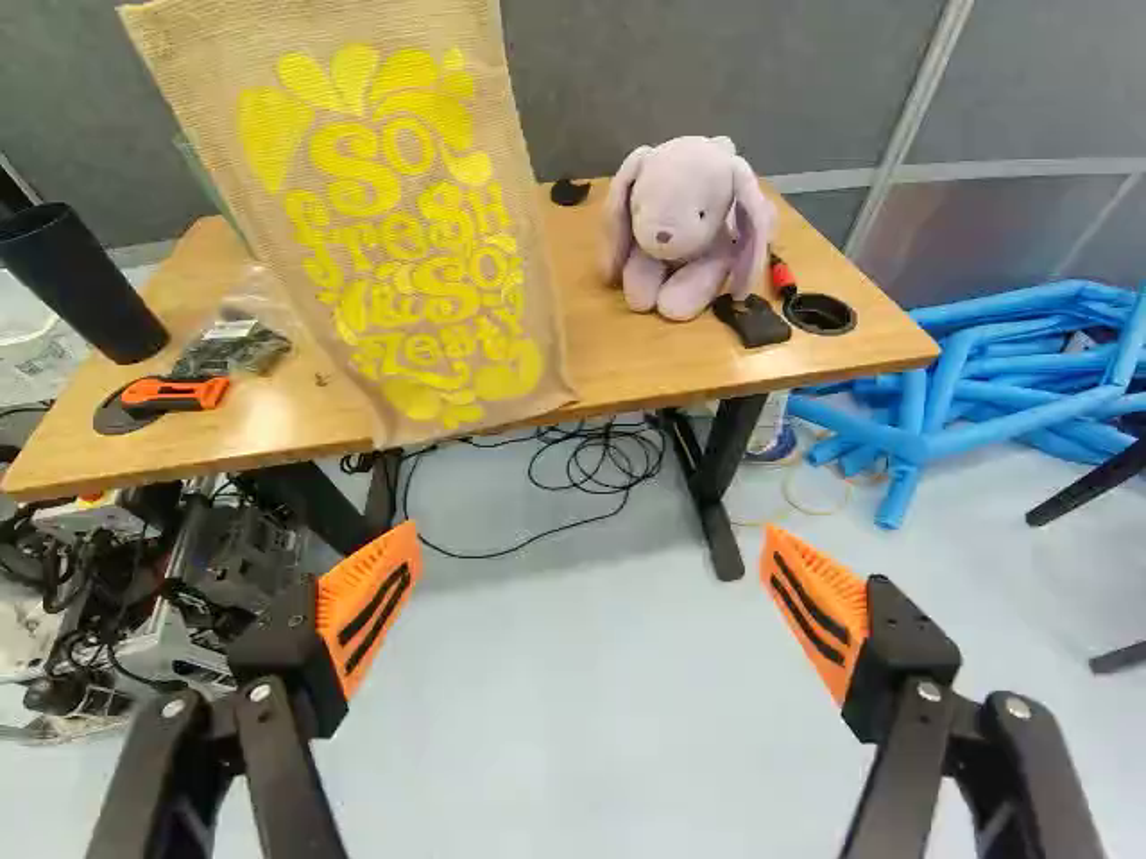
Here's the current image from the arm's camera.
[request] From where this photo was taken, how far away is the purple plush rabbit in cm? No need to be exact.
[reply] Roughly 47 cm.
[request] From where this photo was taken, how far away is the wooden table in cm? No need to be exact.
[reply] Roughly 50 cm.
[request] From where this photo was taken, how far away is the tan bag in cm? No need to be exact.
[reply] Roughly 30 cm.
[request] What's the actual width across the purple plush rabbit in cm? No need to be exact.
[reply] Roughly 19 cm.
